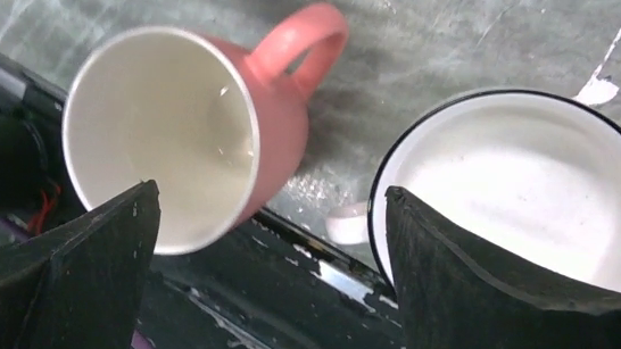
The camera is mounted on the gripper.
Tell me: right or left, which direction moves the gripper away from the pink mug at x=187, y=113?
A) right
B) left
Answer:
A
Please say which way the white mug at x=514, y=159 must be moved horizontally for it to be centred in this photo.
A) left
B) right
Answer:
A
